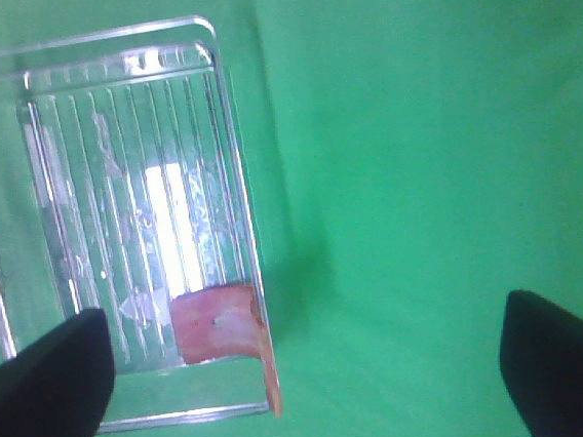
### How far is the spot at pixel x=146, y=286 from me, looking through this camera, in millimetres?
301 millimetres.

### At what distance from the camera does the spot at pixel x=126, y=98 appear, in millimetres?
283 millimetres.

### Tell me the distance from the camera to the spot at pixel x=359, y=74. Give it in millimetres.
275 millimetres.

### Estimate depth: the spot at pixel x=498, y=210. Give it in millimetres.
284 millimetres.

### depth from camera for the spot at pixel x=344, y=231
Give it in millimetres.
291 millimetres.

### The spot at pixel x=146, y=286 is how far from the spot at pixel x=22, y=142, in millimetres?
106 millimetres.

